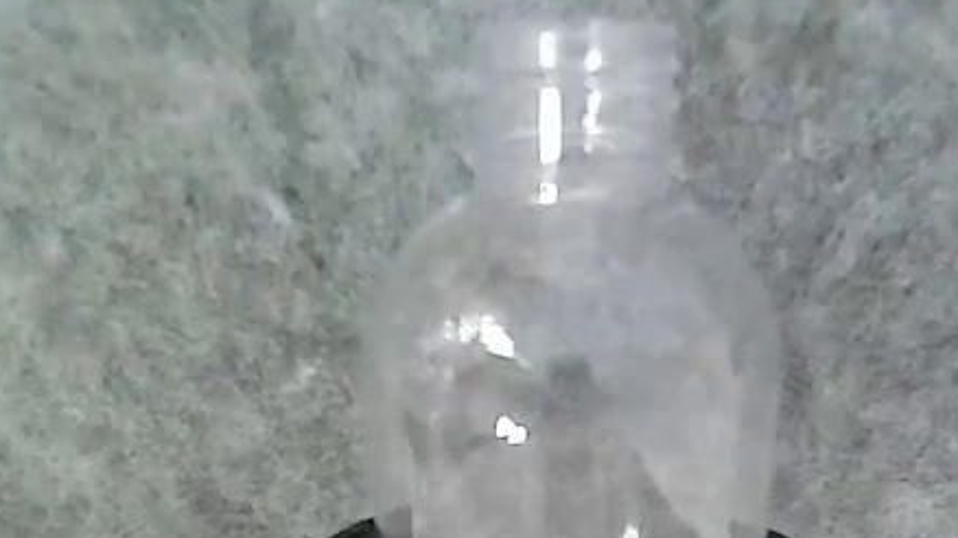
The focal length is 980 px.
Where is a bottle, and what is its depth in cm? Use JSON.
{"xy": [571, 340], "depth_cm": 12.2}
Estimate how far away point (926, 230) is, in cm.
12.8
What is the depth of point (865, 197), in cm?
12.7
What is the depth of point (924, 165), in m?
0.125
